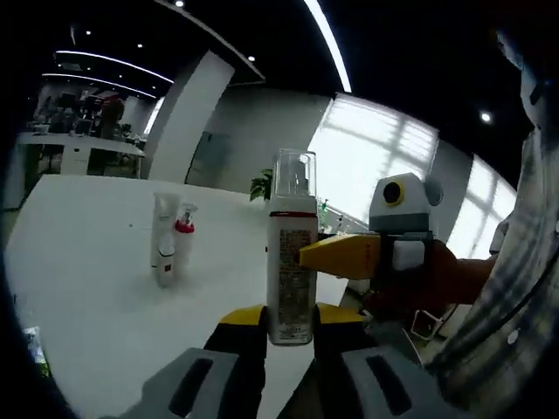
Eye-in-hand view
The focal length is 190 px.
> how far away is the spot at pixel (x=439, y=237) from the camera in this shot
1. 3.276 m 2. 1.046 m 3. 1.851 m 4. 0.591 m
3
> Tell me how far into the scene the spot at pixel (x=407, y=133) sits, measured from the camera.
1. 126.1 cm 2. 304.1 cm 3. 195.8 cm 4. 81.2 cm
3
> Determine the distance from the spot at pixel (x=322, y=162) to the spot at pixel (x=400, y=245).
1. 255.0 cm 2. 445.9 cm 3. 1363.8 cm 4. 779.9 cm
1
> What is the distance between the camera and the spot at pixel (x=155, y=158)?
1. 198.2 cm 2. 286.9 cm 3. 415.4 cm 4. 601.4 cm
1
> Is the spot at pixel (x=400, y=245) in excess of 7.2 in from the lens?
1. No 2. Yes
1
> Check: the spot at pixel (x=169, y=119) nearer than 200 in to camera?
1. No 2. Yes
2
